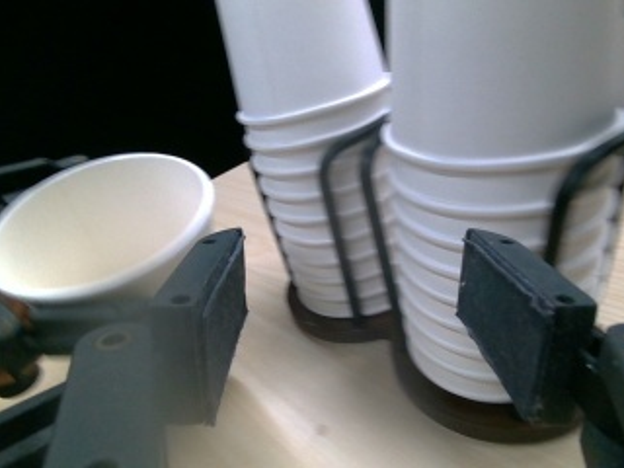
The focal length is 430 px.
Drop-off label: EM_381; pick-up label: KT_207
Input: Could you estimate how much farther the spot at [100, 229] is from the camera than the spot at pixel [537, 338] in centimetres?
Output: 13
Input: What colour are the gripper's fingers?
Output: The gripper's fingers are dark grey.
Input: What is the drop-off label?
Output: The drop-off label is EM_381.
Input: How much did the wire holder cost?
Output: Can't tell from the photo.
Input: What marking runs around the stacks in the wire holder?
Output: Raised horizontal rims run around the stacks, one above another.
